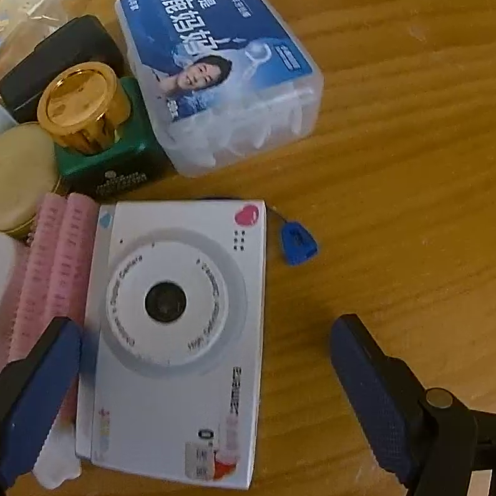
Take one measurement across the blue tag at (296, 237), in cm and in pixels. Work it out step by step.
Physical span ≈ 1.5 cm
Edge pixels: (292, 221), (304, 263)
Span in pixels = √((304 − 292)² + (263 − 221)²) = 44 px
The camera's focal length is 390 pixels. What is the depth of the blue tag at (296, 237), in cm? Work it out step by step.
Distance from the camera = focal length × physical span ÷ span in pixels = 390 × 1.5 ÷ 44 = 13.3 cm
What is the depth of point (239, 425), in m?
0.097
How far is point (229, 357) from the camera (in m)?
0.104
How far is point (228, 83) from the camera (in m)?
0.120
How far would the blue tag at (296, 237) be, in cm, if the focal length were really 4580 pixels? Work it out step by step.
Distance from the camera = focal length × physical span ÷ span in pixels = 4580 × 1.5 ÷ 44 = 156.1 cm
